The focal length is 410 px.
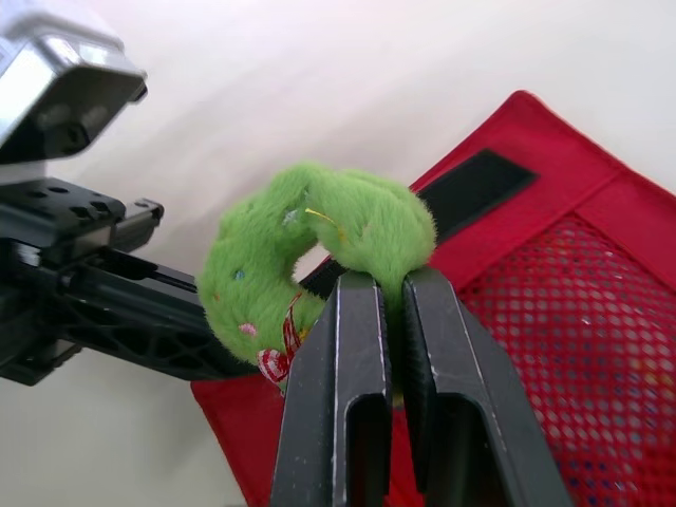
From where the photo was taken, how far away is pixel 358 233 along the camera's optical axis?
0.307 ft

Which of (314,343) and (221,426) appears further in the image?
(221,426)

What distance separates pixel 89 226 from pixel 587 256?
0.574 feet

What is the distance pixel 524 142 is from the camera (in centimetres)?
18.8

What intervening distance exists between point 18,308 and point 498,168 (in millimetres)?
184

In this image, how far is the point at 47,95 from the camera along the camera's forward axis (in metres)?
0.11

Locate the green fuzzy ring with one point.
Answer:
[307,243]

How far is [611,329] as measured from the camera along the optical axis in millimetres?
137

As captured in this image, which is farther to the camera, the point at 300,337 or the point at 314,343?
the point at 300,337

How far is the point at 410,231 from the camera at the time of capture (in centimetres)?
8.9

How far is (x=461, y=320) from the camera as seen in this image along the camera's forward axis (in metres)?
0.07

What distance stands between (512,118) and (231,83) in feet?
0.55

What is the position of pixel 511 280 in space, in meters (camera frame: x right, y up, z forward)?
(0.065, -0.011, 0.155)

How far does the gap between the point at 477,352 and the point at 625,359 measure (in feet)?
0.33

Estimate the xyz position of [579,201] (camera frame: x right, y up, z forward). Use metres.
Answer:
(0.096, 0.020, 0.165)

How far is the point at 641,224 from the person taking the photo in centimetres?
15.5

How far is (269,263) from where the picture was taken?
4.30 inches

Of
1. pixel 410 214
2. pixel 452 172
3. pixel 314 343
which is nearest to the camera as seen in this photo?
pixel 314 343
